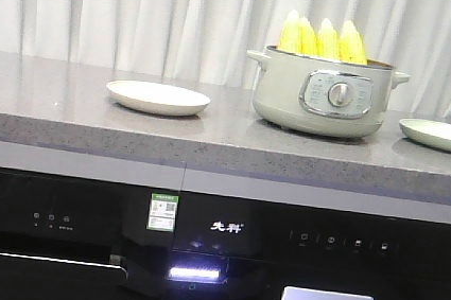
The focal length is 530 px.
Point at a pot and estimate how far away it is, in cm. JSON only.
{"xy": [309, 94], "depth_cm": 94.6}
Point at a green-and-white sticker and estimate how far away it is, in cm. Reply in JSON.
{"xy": [162, 204], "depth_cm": 87.2}
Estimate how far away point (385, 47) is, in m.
1.45
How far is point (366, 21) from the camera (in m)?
1.36
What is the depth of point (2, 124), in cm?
80.7
